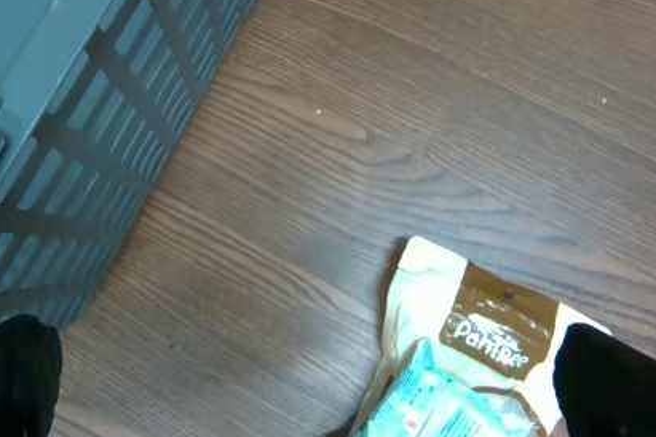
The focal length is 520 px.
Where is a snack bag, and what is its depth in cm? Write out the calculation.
Pixel: (476, 329)
Endpoints: (382, 343), (556, 424)
Size in the image = sqrt((556 - 382)**2 + (424 - 343)**2) = 192 px
Actual size ~ 12.8 cm
Depth = focal length * actual size / size in the image = 520 * 12.8 / 192 = 34.7 cm
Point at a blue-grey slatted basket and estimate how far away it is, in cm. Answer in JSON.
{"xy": [21, 3], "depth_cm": 42.0}
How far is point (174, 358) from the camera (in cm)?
38.6
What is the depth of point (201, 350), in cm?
38.8
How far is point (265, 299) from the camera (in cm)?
39.6
